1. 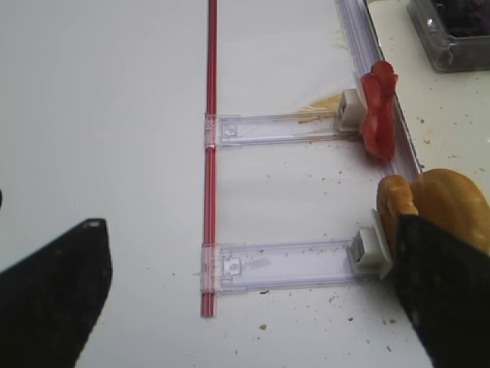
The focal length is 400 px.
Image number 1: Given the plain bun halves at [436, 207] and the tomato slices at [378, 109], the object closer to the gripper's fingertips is the plain bun halves.
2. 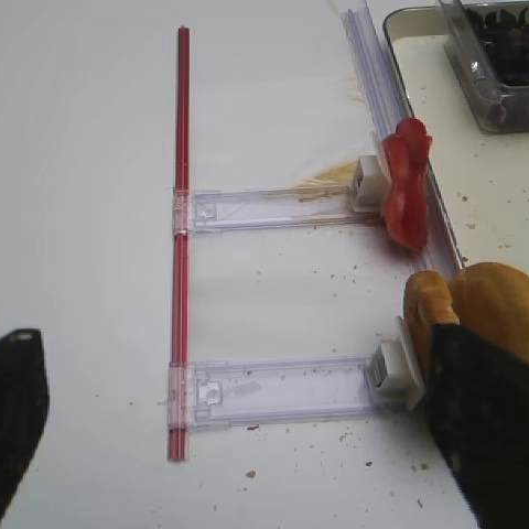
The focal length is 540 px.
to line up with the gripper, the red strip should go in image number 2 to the right.
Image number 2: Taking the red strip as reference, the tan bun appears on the right side in the photo.
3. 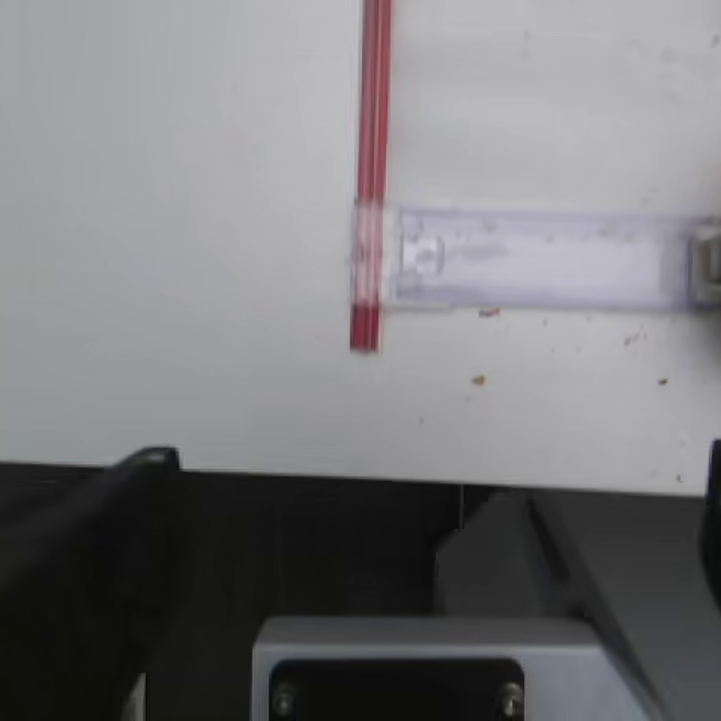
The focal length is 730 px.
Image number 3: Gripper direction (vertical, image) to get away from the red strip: down.
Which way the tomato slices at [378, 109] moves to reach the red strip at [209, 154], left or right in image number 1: left.
